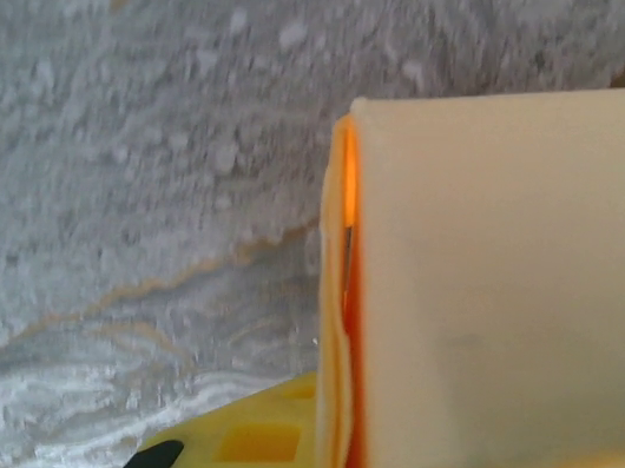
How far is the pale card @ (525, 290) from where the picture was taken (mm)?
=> 55 mm
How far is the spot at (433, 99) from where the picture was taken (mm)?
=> 71 mm
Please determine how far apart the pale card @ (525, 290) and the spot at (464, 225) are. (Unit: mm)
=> 11 mm
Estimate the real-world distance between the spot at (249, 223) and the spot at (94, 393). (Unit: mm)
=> 66 mm
